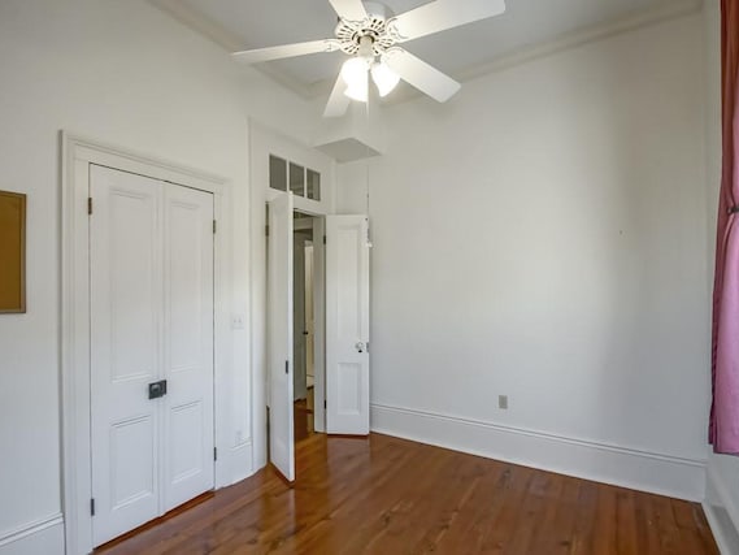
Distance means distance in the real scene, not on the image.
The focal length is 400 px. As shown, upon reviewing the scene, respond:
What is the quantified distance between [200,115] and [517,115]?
2535 mm

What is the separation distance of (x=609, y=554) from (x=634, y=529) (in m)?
0.35

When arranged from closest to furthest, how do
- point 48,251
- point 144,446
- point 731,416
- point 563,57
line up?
1. point 731,416
2. point 48,251
3. point 144,446
4. point 563,57

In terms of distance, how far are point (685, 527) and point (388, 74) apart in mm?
3223

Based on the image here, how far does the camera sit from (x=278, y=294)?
3245 mm

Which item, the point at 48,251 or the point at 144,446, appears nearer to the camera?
the point at 48,251

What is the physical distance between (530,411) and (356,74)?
285 centimetres

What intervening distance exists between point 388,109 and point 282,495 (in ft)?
11.7

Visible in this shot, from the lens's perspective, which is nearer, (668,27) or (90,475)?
(90,475)

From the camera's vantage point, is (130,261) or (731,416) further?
(130,261)

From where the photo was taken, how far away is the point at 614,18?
292 cm

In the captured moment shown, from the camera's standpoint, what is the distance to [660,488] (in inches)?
111

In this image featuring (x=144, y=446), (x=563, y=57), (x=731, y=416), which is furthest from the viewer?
(x=563, y=57)

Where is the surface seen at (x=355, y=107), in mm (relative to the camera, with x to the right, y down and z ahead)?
(-133, -1568, 3689)

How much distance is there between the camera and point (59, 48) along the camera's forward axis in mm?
2147

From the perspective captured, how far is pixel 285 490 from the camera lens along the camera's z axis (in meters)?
2.91

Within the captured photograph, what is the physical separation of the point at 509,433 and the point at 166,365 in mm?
2732

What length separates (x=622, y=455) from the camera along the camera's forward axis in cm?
294

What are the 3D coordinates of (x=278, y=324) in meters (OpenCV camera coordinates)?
(-0.74, 0.38, 3.23)

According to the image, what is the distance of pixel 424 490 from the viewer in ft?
9.54

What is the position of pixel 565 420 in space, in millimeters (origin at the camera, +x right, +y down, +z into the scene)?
(1552, 1131, 3171)

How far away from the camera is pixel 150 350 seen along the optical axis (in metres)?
2.54

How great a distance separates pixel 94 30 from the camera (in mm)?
2294
